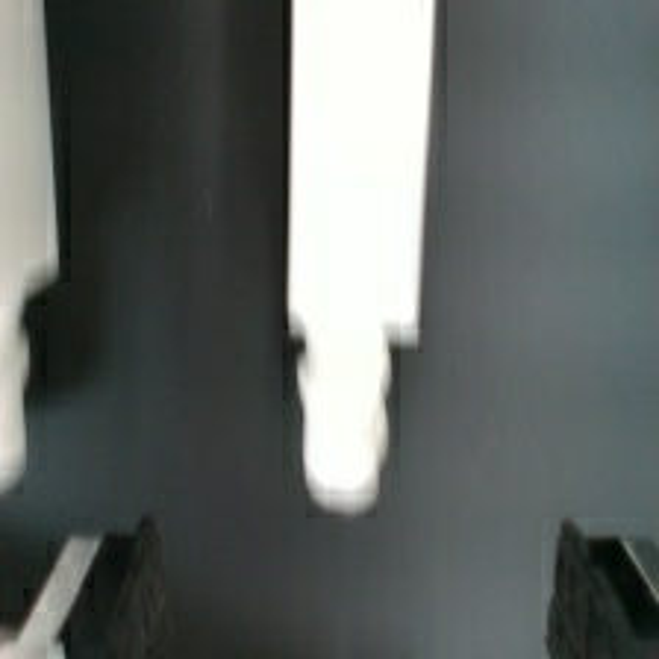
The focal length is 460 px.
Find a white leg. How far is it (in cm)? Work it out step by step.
Position in the image: (360, 207)
Edges: (290, 255), (419, 258)
Size in pixels = √((419 − 290)² + (258 − 255)²) = 129 px
Actual size ≈ 3.0 cm
Distance from the camera = focal length × actual size ÷ size in pixels = 460 × 3.0 ÷ 129 = 10.7 cm
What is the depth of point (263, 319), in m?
0.137
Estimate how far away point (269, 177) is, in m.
0.132
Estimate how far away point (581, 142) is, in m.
0.138
